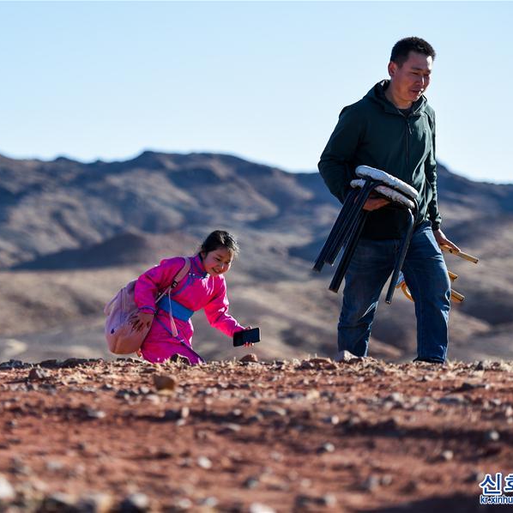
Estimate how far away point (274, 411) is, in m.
4.598
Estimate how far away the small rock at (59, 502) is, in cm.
333.4
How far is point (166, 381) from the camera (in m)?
5.352
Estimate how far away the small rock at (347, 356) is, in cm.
676.2
